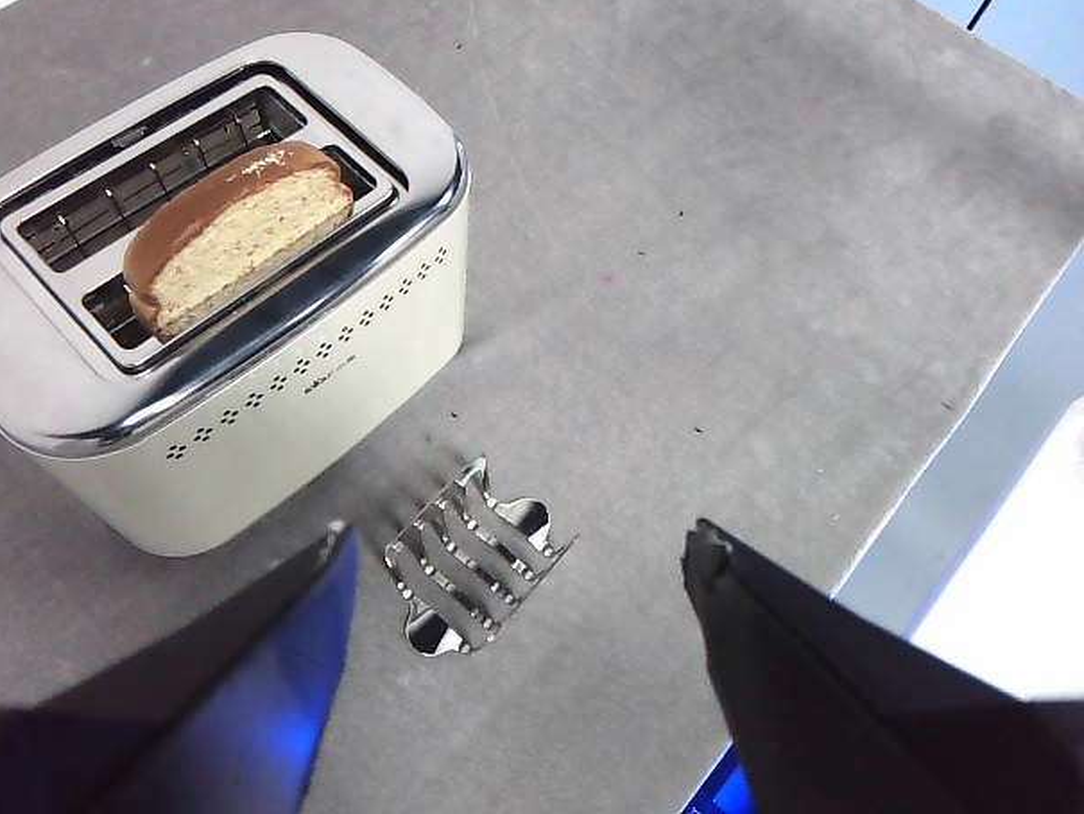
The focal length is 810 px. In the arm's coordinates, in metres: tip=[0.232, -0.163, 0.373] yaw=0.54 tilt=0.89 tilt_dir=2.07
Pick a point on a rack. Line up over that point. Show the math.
Rack: at (468, 554)
Spot straight below the gripper: (495, 769)
Offset right in the image ≈ -0.018 m
Offset up in the image ≈ 0.119 m
Image right, in the arm's axes = (cos(yaw), sin(yaw)) = (cos(0.54), sin(0.54)) = (0.858, 0.514)
Image up, in the arm's axes = (-sin(yaw), cos(yaw)) = (-0.514, 0.858)
Move = offset right * image right + offset up * image up = -0.018 * (0.858, 0.514) + 0.119 * (-0.514, 0.858) = (-0.077, 0.093) m
Goal = tip + move = (0.232, -0.163) + (-0.077, 0.093) = (0.155, -0.070) m
Distance to move = sqrt((-0.077)^2 + 0.093^2) = 0.121 m
Lined up before moving (within 0.02 m)? 0.121 >= 0.02, so no
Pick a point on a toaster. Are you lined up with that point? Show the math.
Toaster: at (296, 381)
Spot straight below the gripper: (495, 769)
Offset right in the image ≈ -0.100 m
Offset up in the image ≈ 0.158 m
Image right, in the arm's axes = (cos(yaw), sin(yaw)) = (cos(0.54), sin(0.54)) = (0.858, 0.514)
Image up, in the arm's axes = (-sin(yaw), cos(yaw)) = (-0.514, 0.858)
Move = offset right * image right + offset up * image up = -0.100 * (0.858, 0.514) + 0.158 * (-0.514, 0.858) = (-0.167, 0.084) m
Goal = tip + move = (0.232, -0.163) + (-0.167, 0.084) = (0.065, -0.079) m
Distance to move = sqrt((-0.167)^2 + 0.084^2) = 0.187 m
Lined up (within 0.02 m)? 0.187 >= 0.02, so no
